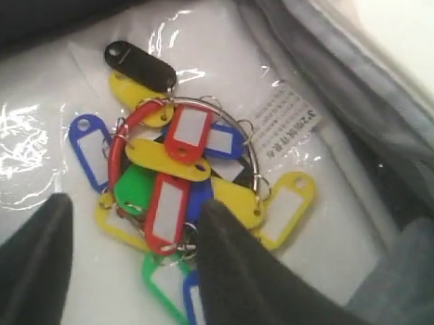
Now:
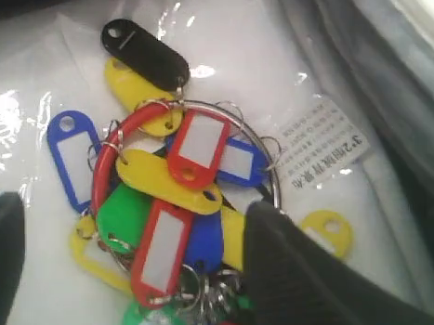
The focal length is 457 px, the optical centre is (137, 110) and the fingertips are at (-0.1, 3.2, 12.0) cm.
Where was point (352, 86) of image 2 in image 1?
[301, 73]
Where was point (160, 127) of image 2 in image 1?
[157, 120]
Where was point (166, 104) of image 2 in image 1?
[160, 101]
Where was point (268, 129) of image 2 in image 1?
[242, 114]
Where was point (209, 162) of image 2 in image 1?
[198, 142]
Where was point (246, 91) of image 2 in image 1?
[223, 86]
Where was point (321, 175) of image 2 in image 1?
[287, 144]
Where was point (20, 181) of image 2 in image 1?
[51, 172]
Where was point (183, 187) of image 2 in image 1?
[179, 162]
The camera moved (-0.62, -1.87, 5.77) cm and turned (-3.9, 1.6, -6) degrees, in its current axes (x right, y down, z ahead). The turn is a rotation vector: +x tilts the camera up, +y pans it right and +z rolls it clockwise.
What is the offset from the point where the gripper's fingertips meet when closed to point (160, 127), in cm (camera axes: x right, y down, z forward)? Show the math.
Same point in image 1: (157, 120)
Lens distortion: small
Without the rotation = (157, 120) rotated by (3.9, -1.6, 6) degrees = (145, 90)
Disparity in y = 90 − 127 = -37 px
Pixels from centre = 90 − 110 = -20 px
Depth = (focal length × move down − pixels from centre × move ahead) ÷ disparity = (457 × (-1.87) − (-20) × 5.77) ÷ (-37) = (-854.59 − (-115.4)) ÷ (-37) = -739.19 ÷ (-37) = 20.0 cm
Right of the camera = (x − centre x) × depth ÷ focal length = (160 − 137) × 20.0 ÷ 457 = 1.0 cm
Down from the camera = (y − centre y) × depth ÷ focal length = (127 − 110) × 20.0 ÷ 457 = 0.7 cm
From the fingertips = (right, down, depth) − fingertips = (1.0, 0.7, 20.0) − (-0.1, 3.2, 12.0) = (1.1, -2.5, 8.0) cm
Between the fingers? no
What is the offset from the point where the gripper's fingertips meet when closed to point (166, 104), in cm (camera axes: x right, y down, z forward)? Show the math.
Same point in image 1: (160, 101)
Lens distortion: small
Without the rotation = (160, 101) rotated by (3.9, -1.6, 6) degrees = (150, 72)
Disparity in y = 72 − 104 = -32 px
Pixels from centre = 72 − 110 = -38 px
Depth = (focal length × move down − pixels from centre × move ahead) ÷ disparity = (457 × (-1.87) − (-38) × 5.77) ÷ (-32) = (-854.59 − (-219.26)) ÷ (-32) = -635.33 ÷ (-32) = 19.9 cm
Right of the camera = (x − centre x) × depth ÷ focal length = (166 − 137) × 19.9 ÷ 457 = 1.3 cm
Down from the camera = (y − centre y) × depth ÷ focal length = (104 − 110) × 19.9 ÷ 457 = -0.3 cm
From the fingertips = (right, down, depth) − fingertips = (1.3, -0.3, 19.9) − (-0.1, 3.2, 12.0) = (1.4, -3.5, 7.9) cm
Between the fingers? no
